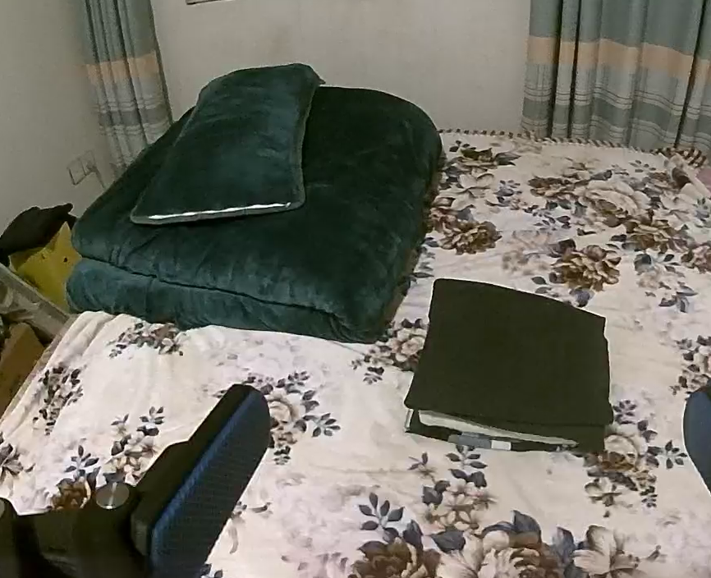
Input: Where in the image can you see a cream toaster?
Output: Cream toaster not found.
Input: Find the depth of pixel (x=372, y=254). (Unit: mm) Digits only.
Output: 787
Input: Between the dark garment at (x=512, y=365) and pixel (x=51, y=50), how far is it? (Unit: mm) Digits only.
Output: 1532
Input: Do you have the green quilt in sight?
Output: Yes.
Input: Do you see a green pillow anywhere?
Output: Yes.
